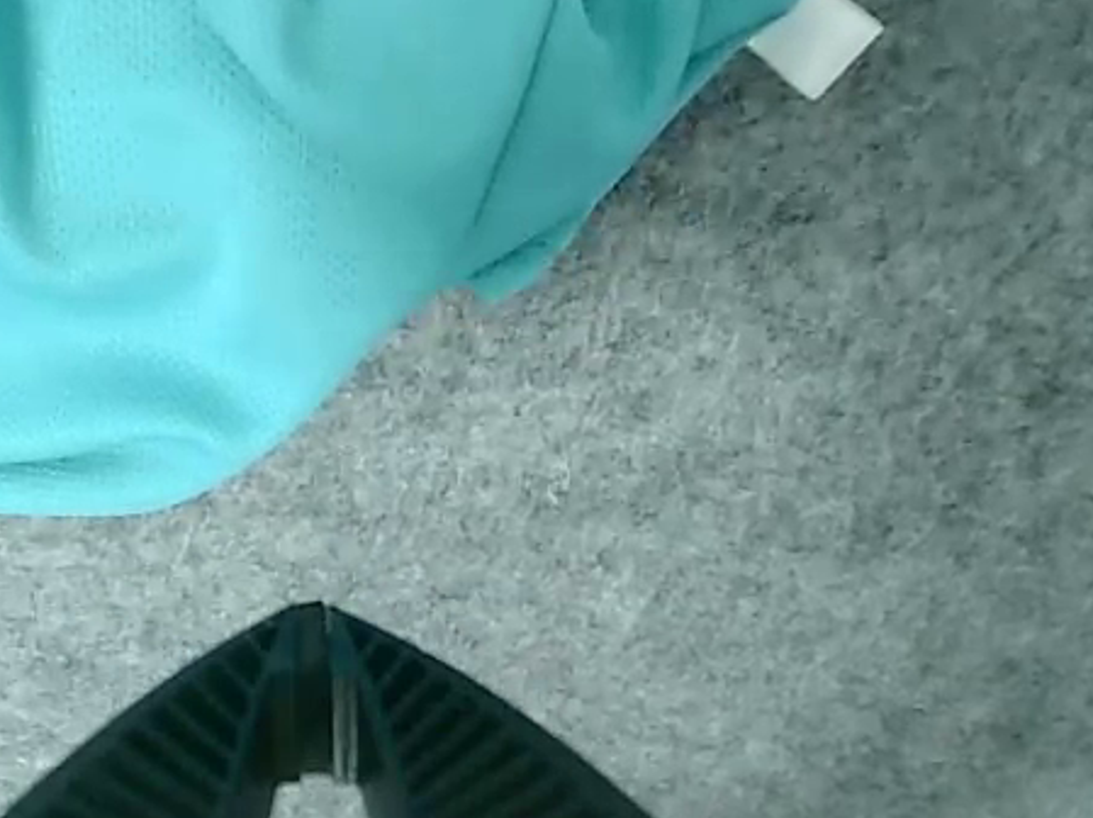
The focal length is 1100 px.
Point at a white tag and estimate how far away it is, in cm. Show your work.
Position in the image: (811, 37)
Edge pixels: (790, 12), (848, 68)
Size in pixels = √((848 − 790)² + (68 − 12)²) = 81 px
True size ≈ 1.1 cm
Distance from the camera = focal length × true size ÷ size in pixels = 1100 × 1.1 ÷ 81 = 14.9 cm
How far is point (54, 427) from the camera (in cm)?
17.0
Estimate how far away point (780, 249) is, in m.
0.18
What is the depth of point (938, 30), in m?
0.16
